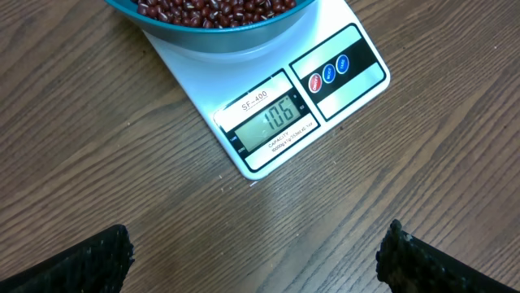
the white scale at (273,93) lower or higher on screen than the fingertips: higher
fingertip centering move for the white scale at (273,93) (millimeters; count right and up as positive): (10, 18)
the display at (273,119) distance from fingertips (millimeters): 128
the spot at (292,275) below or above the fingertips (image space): below
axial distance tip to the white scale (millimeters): 136
